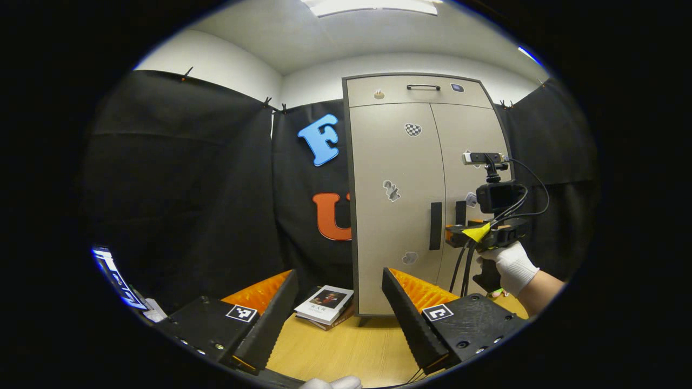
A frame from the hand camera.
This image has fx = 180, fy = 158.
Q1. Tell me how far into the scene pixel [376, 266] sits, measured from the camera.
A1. It's roughly 0.469m from the lens.

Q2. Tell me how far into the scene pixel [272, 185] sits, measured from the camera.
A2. It's roughly 0.998m from the lens.

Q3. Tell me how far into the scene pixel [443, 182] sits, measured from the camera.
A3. It's roughly 0.415m from the lens.

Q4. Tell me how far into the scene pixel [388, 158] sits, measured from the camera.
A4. It's roughly 0.446m from the lens.

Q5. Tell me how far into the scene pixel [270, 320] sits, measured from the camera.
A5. It's roughly 0.071m from the lens.

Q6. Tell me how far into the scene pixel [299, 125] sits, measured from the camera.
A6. It's roughly 1.001m from the lens.

